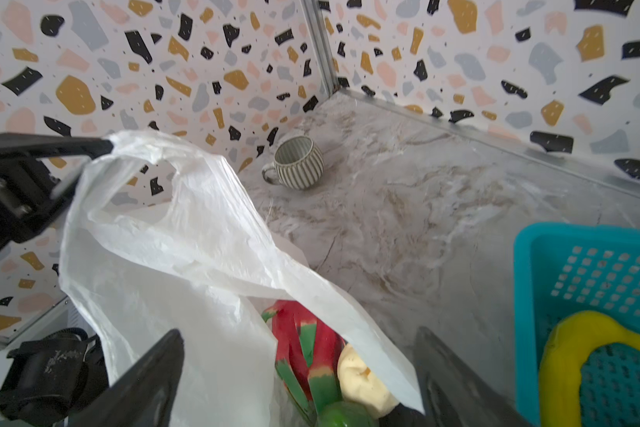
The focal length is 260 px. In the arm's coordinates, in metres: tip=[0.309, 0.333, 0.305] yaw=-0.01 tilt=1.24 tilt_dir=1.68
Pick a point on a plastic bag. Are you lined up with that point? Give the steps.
Plastic bag: at (165, 266)
Going straight down, the gripper lands at: (372, 408)
Gap right in the image ≈ -0.126 m
Gap up in the image ≈ 0.077 m
Image right, in the arm's axes = (cos(yaw), sin(yaw)) = (cos(-0.01), sin(-0.01)) = (1.000, -0.010)
Image up, in the arm's axes = (-sin(yaw), cos(yaw)) = (0.010, 1.000)
Move = gap right × image right + gap up × image up = -0.126 × (1.000, -0.010) + 0.077 × (0.010, 1.000) = (-0.125, 0.078) m
Target = tip + move = (0.309, 0.333) + (-0.125, 0.078) = (0.184, 0.411) m
Distance to move = √((-0.125)² + 0.078²) = 0.147 m
Lined up (within 0.02 m)? 0.147 ≥ 0.02, so no
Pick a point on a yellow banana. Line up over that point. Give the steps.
Yellow banana: at (588, 329)
Going straight down, the gripper lands at: (372, 408)
Gap right in the image ≈ 0.217 m
Gap up in the image ≈ 0.054 m
Image right, in the arm's axes = (cos(yaw), sin(yaw)) = (cos(-0.01), sin(-0.01)) = (1.000, -0.010)
Image up, in the arm's axes = (-sin(yaw), cos(yaw)) = (0.010, 1.000)
Move = gap right × image right + gap up × image up = 0.217 × (1.000, -0.010) + 0.054 × (0.010, 1.000) = (0.218, 0.052) m
Target = tip + move = (0.309, 0.333) + (0.218, 0.052) = (0.527, 0.385) m
Distance to move = √(0.218² + 0.052²) = 0.224 m
Lined up before moving (within 0.02 m)? 0.224 ≥ 0.02, so no
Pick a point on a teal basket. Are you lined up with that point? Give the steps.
Teal basket: at (606, 269)
Going straight down, the gripper lands at: (372, 408)
Gap right in the image ≈ 0.243 m
Gap up in the image ≈ 0.092 m
Image right, in the arm's axes = (cos(yaw), sin(yaw)) = (cos(-0.01), sin(-0.01)) = (1.000, -0.010)
Image up, in the arm's axes = (-sin(yaw), cos(yaw)) = (0.010, 1.000)
Move = gap right × image right + gap up × image up = 0.243 × (1.000, -0.010) + 0.092 × (0.010, 1.000) = (0.244, 0.090) m
Target = tip + move = (0.309, 0.333) + (0.244, 0.090) = (0.553, 0.423) m
Distance to move = √(0.244² + 0.090²) = 0.260 m
Lined up (within 0.02 m)? 0.260 ≥ 0.02, so no
